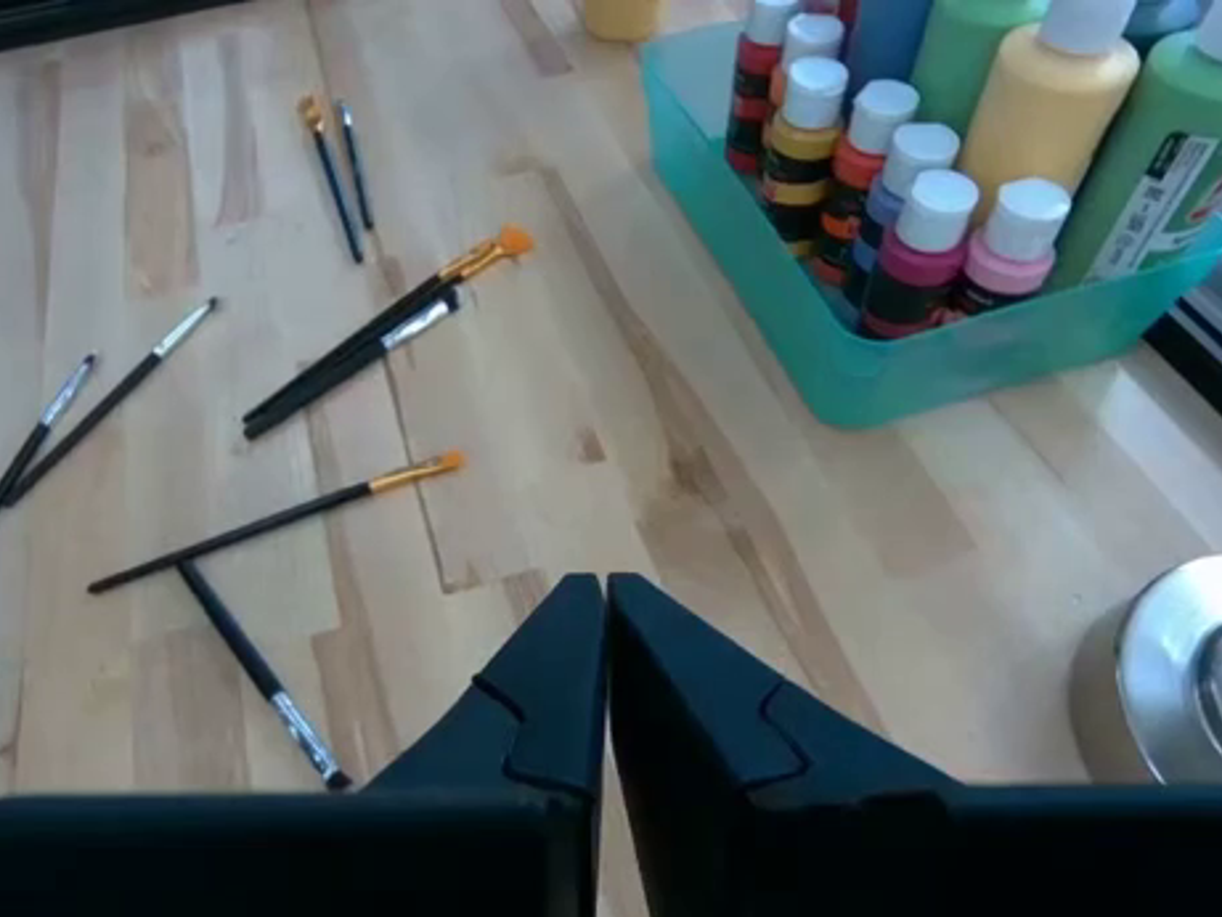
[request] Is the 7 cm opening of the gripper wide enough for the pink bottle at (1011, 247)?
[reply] Yes
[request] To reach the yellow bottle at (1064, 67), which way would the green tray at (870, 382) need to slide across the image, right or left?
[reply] Right
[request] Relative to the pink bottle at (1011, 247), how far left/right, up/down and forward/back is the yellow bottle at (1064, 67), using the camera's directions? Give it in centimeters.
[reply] 1.1 cm right, 6.3 cm up, 1.7 cm back
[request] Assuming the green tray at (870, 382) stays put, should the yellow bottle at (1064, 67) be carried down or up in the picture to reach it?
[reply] Down
